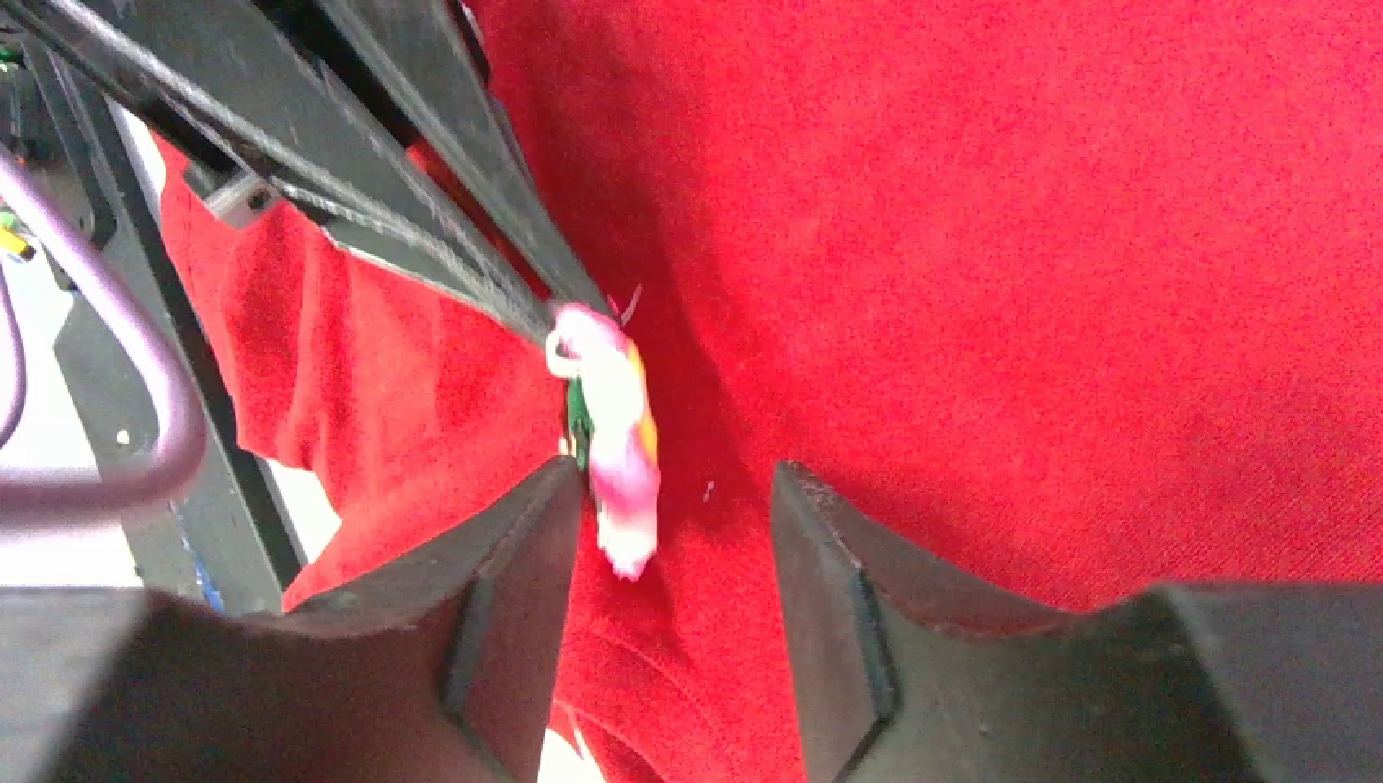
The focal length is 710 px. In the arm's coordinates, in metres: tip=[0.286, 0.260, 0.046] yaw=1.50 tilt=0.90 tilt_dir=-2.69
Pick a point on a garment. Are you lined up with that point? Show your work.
Garment: at (992, 224)
Spot straight below the gripper: (740, 451)
Offset right in the image ~ 0.055 m
Offset up in the image ~ 0.052 m
Image right, in the arm's axes = (cos(yaw), sin(yaw)) = (cos(1.50), sin(1.50)) = (0.071, 0.997)
Image up, in the arm's axes = (-sin(yaw), cos(yaw)) = (-0.997, 0.071)
Move = offset right * image right + offset up * image up = 0.055 * (0.071, 0.997) + 0.052 * (-0.997, 0.071) = (-0.048, 0.059) m
New position = tip + move = (0.286, 0.260) + (-0.048, 0.059) = (0.238, 0.319) m
Distance to move = sqrt((-0.048)**2 + 0.059**2) = 0.076 m
Lined up (within 0.02 m)? 0.076 >= 0.02, so no
